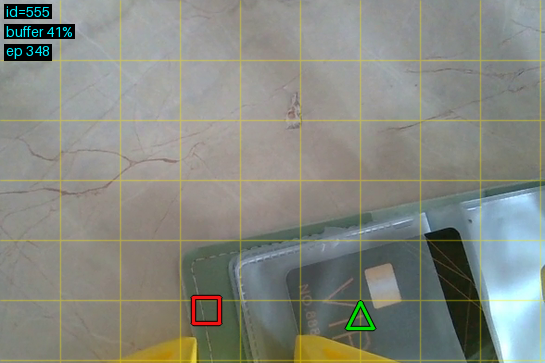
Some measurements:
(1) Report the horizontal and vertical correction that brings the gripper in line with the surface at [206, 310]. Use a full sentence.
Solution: The end effector points straight at the surface at [206, 310] after shifting 1.1 cm to the left and 0.7 cm up.
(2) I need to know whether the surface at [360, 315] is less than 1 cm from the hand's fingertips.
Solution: nope
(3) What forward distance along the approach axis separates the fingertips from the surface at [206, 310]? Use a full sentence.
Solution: Counting only the direction the gripper points, the surface at [206, 310] is ahead of the jaw tips by 0.9 cm.
